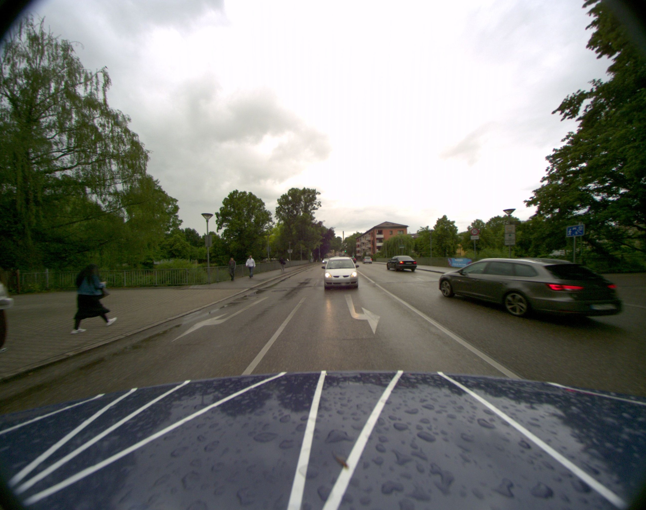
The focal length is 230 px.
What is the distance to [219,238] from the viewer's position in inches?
2496

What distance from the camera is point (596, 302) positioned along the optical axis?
13.6 feet

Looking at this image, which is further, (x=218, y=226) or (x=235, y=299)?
(x=218, y=226)

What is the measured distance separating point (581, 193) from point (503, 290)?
1716 cm

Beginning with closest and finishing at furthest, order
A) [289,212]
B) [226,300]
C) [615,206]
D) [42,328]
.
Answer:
1. [42,328]
2. [226,300]
3. [615,206]
4. [289,212]

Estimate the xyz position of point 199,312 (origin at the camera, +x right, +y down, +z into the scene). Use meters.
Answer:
(-4.15, 1.84, 7.54)

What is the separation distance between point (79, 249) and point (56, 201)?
443 centimetres

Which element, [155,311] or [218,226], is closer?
[155,311]

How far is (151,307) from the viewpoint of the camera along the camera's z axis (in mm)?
8143

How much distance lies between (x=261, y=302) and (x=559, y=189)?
23.9 meters

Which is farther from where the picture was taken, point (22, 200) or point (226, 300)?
point (22, 200)

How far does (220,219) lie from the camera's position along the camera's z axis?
196 feet

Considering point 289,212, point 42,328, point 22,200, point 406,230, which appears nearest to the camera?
point 42,328

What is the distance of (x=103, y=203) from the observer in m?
22.5

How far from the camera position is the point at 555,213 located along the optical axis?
71.5 feet

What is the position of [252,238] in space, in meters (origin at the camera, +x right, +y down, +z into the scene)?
(-18.58, -4.87, 58.53)

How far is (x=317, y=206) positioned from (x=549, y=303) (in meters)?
65.6

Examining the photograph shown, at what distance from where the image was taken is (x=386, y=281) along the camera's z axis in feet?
46.2

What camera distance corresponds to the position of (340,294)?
984cm

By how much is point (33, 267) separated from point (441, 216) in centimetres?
7685

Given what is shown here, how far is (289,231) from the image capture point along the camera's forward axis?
6364 cm

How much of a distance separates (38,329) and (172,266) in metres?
46.9

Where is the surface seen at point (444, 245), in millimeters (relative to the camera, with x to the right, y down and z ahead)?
(35690, -3458, 67493)
